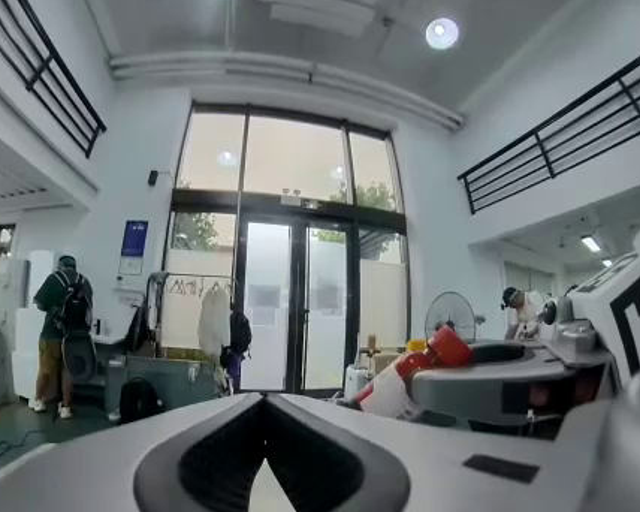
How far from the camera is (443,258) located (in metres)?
3.531

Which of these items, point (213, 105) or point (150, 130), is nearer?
point (150, 130)

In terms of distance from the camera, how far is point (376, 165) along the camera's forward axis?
12.931 ft

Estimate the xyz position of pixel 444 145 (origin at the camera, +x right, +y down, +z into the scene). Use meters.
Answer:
(2.515, -2.161, 4.269)

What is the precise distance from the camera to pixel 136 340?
1688mm

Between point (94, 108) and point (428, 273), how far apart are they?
17.615ft

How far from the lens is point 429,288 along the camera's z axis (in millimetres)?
3311

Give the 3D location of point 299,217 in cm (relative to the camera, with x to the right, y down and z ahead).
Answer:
(-27.0, -53.5, 316.9)

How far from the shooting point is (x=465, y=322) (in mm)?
2561

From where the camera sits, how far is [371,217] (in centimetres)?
353.6

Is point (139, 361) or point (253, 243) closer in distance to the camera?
point (139, 361)

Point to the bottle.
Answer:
[426,355]

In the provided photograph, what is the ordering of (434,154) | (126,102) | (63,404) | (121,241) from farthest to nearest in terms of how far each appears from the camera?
(434,154)
(126,102)
(121,241)
(63,404)

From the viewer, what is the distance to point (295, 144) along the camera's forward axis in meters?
3.477

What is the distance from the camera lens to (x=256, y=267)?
280.6 cm

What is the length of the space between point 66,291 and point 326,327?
291.8 centimetres

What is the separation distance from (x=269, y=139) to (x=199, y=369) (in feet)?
10.899

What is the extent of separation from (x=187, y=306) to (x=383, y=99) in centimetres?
449.9
